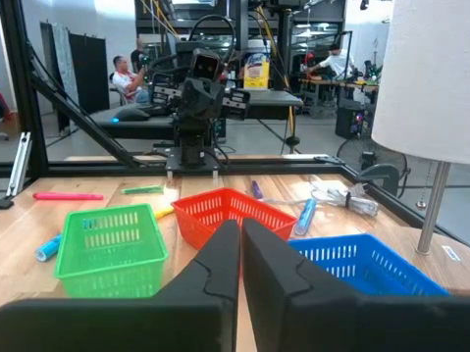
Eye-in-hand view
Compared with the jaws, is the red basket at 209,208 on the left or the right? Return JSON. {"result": "left"}
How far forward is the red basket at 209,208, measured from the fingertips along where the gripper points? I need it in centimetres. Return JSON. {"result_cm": 36.4}
